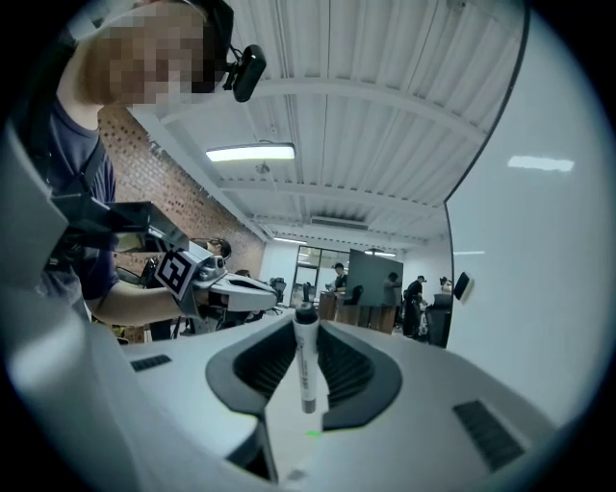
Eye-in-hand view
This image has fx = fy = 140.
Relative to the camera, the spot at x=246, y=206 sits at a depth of 3.78 m.
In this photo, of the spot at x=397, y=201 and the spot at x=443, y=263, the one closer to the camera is the spot at x=397, y=201.
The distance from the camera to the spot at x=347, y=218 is 3.74 m.
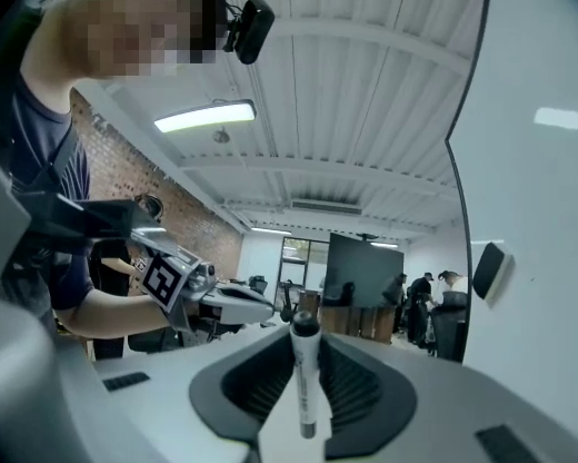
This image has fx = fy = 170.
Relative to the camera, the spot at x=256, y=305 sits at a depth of 0.23 m.
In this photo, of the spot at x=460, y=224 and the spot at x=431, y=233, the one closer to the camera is the spot at x=460, y=224.
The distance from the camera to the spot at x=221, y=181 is 3.42 m.
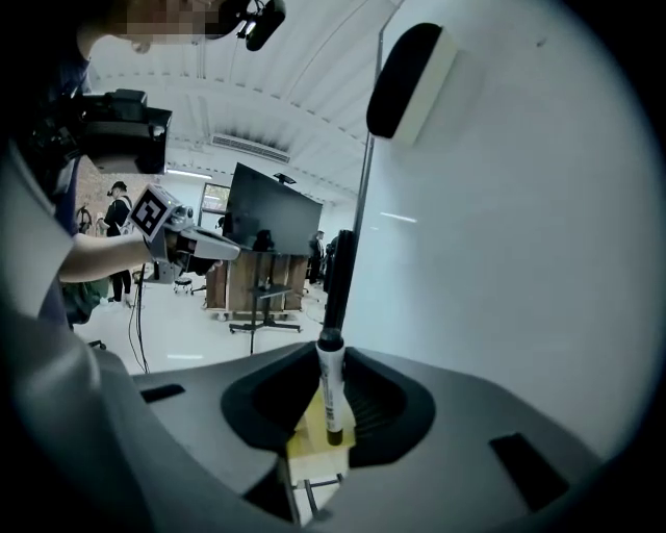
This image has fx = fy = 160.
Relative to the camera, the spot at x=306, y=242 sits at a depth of 2.00 m.
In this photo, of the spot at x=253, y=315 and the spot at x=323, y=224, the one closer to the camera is the spot at x=253, y=315.
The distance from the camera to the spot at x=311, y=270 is 4.11 m.
